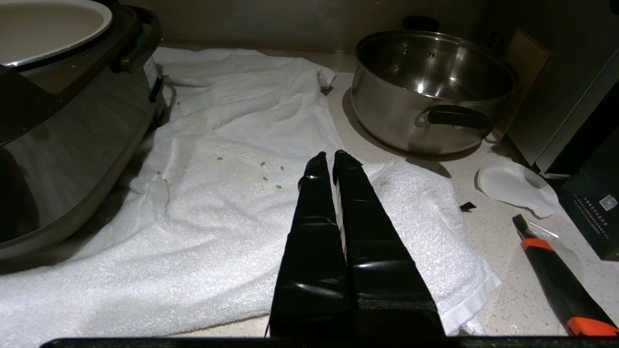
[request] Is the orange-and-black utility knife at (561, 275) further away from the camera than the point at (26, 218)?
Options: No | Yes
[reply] Yes
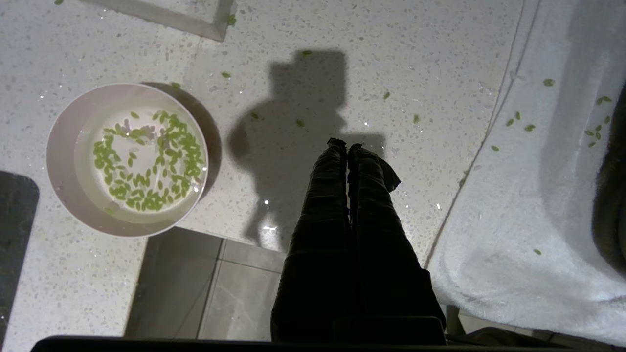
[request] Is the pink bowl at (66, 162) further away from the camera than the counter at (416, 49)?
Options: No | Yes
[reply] No
